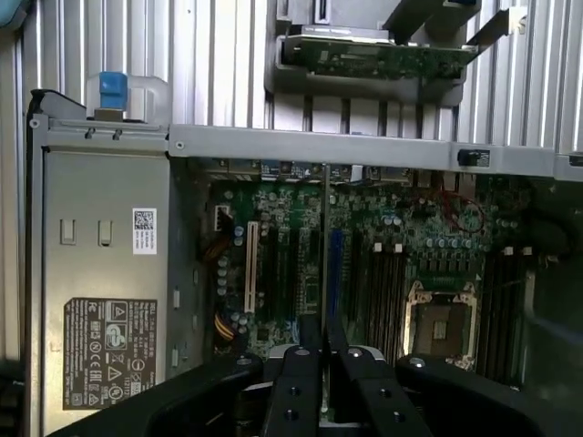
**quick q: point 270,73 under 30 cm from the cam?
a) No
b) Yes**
a)

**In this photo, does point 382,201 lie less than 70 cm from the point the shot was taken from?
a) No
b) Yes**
b)

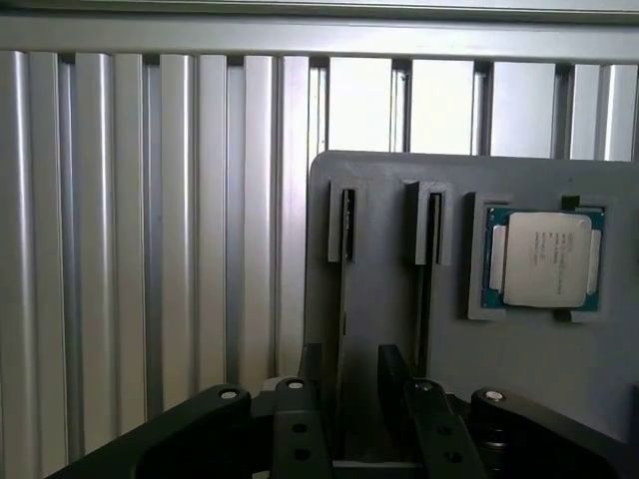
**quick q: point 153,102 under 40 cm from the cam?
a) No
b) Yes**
b)

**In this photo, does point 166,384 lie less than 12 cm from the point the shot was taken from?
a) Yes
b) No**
b)

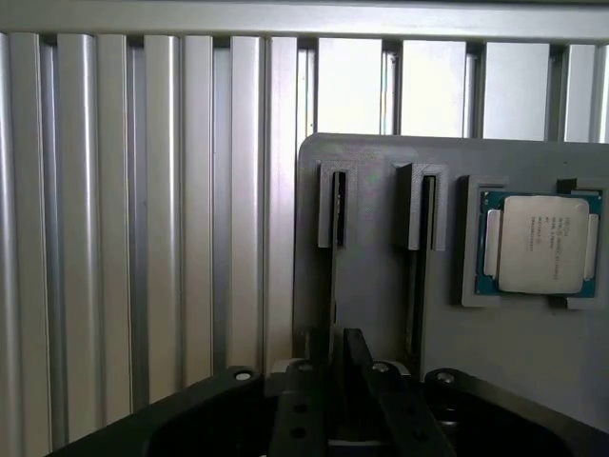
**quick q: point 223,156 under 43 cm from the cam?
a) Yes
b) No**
a)

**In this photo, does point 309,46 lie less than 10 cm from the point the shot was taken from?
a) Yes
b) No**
b)

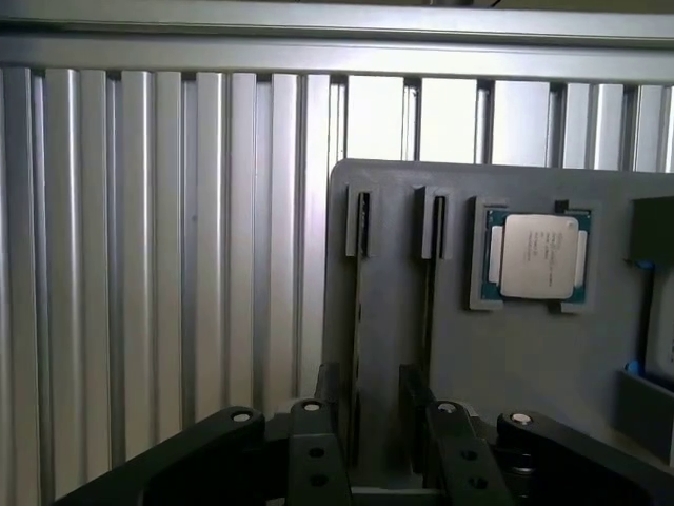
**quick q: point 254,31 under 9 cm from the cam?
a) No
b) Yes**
a)

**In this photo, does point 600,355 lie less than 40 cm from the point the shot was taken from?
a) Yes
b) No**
a)

